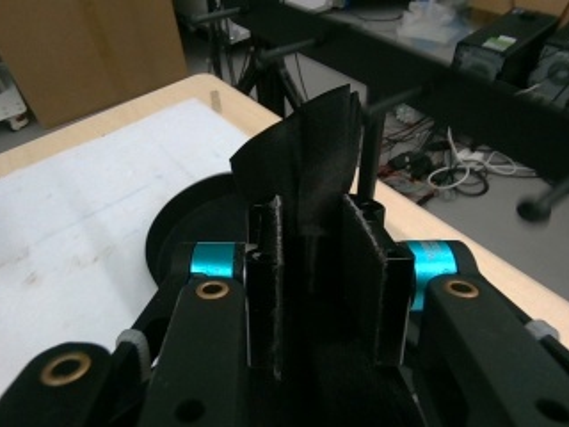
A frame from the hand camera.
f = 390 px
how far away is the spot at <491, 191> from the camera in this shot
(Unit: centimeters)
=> 131.8 cm
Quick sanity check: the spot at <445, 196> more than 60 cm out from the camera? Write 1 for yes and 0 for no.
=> 1
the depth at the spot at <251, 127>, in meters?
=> 0.494 m
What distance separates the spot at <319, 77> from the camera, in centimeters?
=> 202.7 cm
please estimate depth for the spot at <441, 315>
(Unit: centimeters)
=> 6.5 cm
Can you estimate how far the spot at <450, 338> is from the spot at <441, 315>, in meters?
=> 0.004 m
